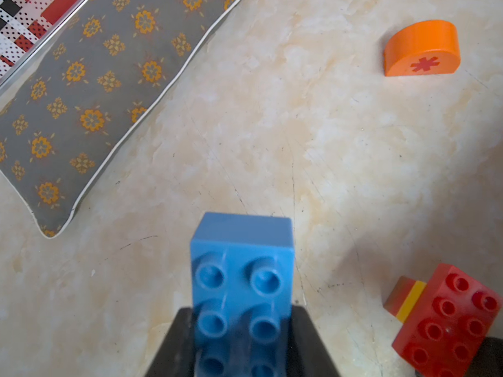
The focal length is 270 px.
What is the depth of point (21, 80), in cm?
42.4
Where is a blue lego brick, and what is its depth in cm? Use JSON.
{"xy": [242, 250], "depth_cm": 7.9}
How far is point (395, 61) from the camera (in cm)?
27.6
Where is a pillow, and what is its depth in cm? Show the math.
Location: (122, 50)
Edges: (54, 39), (149, 111)
Span in pixels = √((149 − 54)² + (111 − 39)²) = 119 px
Physical span ≈ 15.1 cm
Distance = focal length × physical span ÷ span in pixels = 270 × 15.1 ÷ 119 = 34.3 cm
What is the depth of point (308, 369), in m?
0.07
